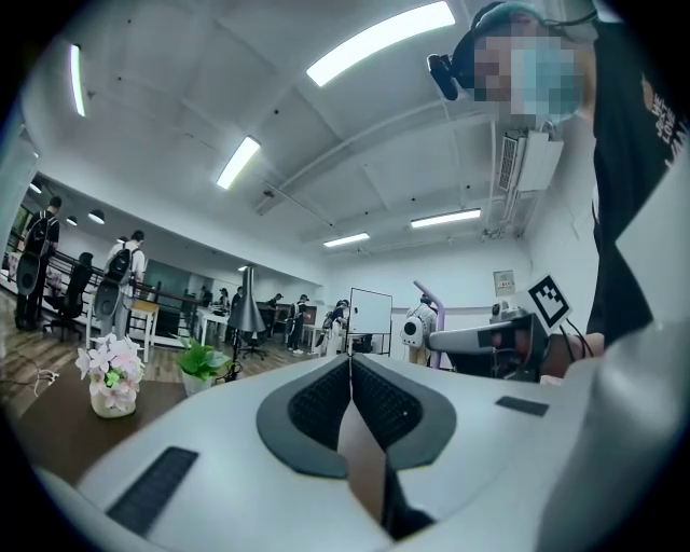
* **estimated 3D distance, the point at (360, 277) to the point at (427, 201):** 2.60 m
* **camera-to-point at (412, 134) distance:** 1.64 m
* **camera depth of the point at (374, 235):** 4.08 m
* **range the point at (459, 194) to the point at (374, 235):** 2.16 m
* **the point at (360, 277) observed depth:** 4.59 m
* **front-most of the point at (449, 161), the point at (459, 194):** the point at (449, 161)
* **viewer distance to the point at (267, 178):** 2.81 m
